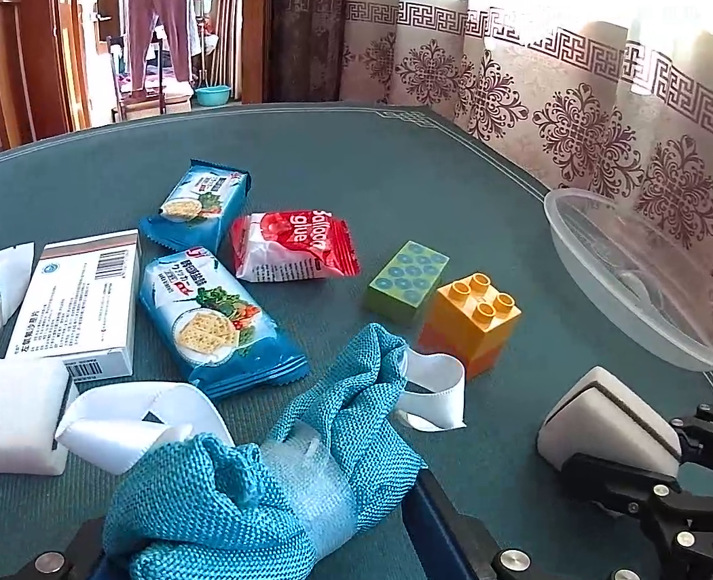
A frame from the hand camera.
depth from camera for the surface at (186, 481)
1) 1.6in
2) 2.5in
2)

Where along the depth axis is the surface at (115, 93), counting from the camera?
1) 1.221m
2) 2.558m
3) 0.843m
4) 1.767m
2)

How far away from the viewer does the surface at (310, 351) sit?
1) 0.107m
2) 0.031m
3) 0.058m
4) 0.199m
4)

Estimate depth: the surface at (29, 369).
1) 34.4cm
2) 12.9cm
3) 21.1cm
2)

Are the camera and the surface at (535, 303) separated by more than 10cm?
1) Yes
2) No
1)

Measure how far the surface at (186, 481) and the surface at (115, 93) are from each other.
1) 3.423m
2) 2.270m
1)

